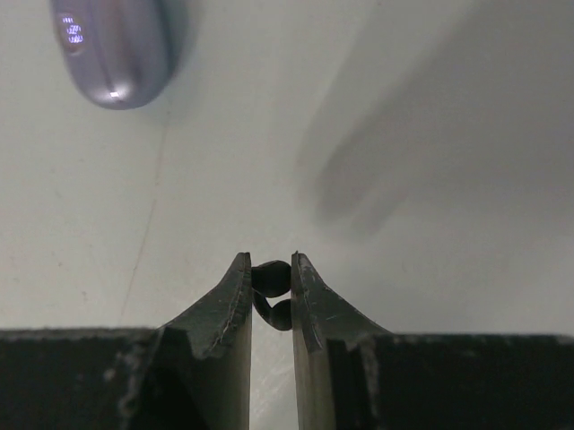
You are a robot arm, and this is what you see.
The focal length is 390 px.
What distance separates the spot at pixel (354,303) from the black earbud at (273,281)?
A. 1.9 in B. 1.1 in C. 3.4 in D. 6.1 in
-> A
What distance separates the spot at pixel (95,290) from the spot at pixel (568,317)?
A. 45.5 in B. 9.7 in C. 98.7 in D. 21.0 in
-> B
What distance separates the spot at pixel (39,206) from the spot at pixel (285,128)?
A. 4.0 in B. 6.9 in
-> B
